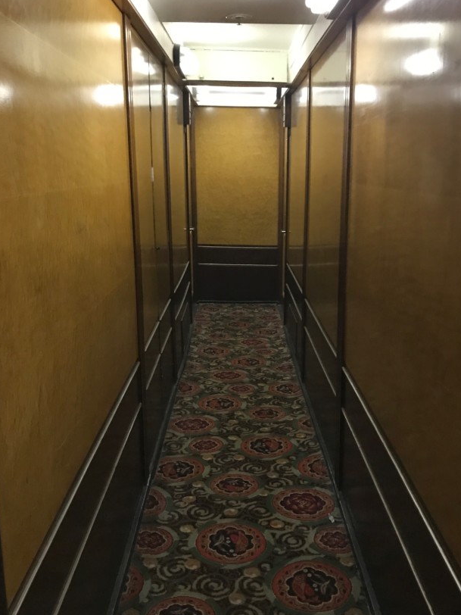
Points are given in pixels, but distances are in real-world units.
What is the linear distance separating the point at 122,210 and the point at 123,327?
0.45 metres

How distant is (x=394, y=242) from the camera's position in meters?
1.74

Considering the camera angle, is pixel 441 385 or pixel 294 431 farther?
pixel 294 431

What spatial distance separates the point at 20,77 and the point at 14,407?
2.18 feet

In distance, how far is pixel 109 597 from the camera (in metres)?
1.96

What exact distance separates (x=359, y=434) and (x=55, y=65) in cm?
164

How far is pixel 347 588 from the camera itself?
2.07 m

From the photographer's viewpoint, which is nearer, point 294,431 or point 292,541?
point 292,541

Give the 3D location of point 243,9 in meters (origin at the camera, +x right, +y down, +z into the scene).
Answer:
(0.07, -1.66, 3.22)

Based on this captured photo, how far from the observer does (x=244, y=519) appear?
8.18ft

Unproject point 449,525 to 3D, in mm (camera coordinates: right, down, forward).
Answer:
(497, 494, 1289)

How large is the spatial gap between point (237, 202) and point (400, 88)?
14.8 feet

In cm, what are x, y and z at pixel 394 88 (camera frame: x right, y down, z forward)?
(49, -66, 173)

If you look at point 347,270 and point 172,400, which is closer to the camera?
point 347,270

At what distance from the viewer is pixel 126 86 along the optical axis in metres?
2.33

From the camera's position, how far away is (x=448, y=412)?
1295 millimetres

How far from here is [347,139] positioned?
95.6 inches

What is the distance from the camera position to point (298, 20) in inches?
134

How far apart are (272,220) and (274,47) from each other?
5.81 ft

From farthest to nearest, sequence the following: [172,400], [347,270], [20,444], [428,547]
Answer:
1. [172,400]
2. [347,270]
3. [428,547]
4. [20,444]

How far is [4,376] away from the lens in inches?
43.3

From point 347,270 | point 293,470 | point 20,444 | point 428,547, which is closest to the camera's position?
point 20,444

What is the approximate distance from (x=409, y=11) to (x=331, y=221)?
1299mm
